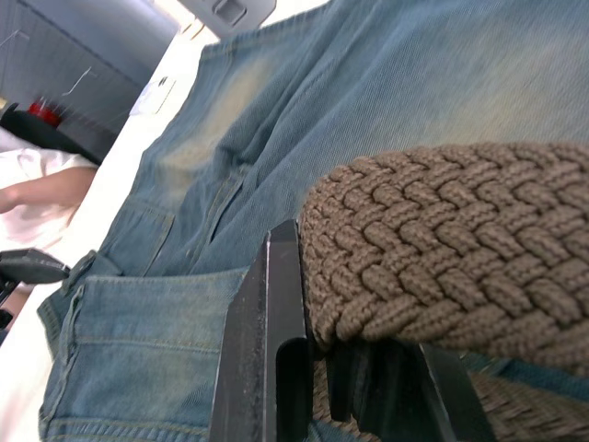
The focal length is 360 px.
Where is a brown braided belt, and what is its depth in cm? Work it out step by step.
Position in the image: (453, 248)
Endpoints: (444, 145), (444, 347)
Size in the image = 347 - 145 = 202 px
Physical size ≈ 3.4 cm
Depth = focal length * physical size / size in the image = 360 * 3.4 / 202 = 6.1 cm
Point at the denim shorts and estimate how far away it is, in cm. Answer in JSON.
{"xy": [338, 83], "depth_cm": 22.1}
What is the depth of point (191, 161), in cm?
33.7
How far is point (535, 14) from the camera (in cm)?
16.5
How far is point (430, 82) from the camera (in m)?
0.177
